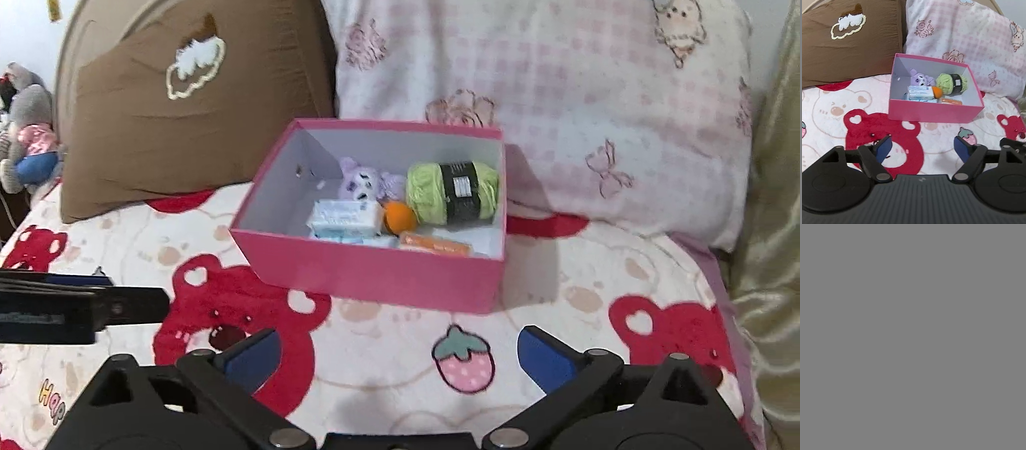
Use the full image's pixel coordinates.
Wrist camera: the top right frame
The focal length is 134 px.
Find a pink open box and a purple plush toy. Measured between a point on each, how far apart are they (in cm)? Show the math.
Pink open box: at (930, 112), depth ≈ 38.2 cm
Purple plush toy: at (920, 79), depth ≈ 48.1 cm
Gap across the image ≈ 12.0 cm
Depth gap = 48.1 - 38.2 = 9.9 cm
Straight-line distance = sqrt(gap across the image^2 + depth gap^2) = sqrt(12.0^2 + 9.9^2) = 15.6 cm
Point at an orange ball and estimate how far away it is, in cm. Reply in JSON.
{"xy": [937, 91], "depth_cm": 46.8}
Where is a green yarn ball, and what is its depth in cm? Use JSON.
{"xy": [951, 83], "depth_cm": 46.7}
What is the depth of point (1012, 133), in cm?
46.9
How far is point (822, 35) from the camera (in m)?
0.343
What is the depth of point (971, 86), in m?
0.464
